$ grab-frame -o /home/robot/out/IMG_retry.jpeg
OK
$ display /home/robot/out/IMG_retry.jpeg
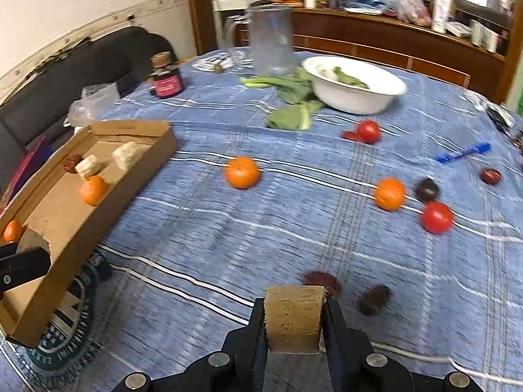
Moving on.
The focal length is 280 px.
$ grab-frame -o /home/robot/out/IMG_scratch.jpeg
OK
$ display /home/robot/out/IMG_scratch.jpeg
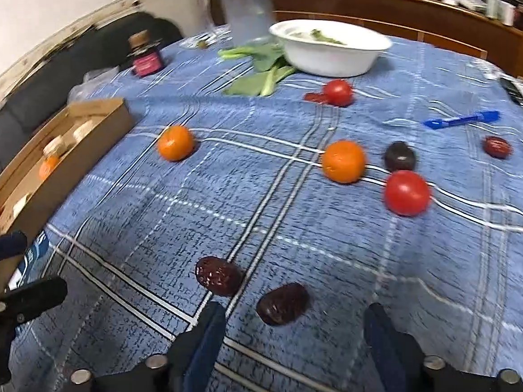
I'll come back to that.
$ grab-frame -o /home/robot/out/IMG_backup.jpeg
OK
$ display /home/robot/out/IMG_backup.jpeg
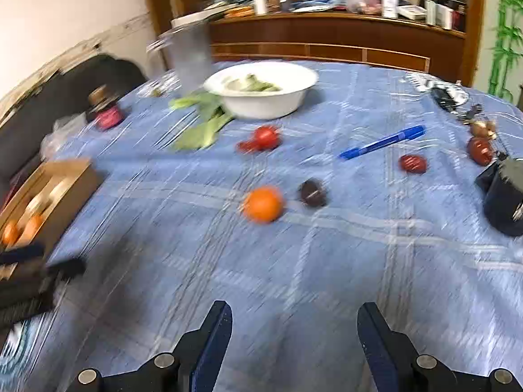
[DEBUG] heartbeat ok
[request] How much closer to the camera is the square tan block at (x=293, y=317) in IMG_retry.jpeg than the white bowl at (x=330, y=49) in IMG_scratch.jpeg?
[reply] 140 millimeters
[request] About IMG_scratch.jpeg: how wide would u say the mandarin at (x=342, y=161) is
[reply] 31 millimeters
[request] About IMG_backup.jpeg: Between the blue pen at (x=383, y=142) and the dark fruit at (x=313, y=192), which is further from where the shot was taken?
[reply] The blue pen
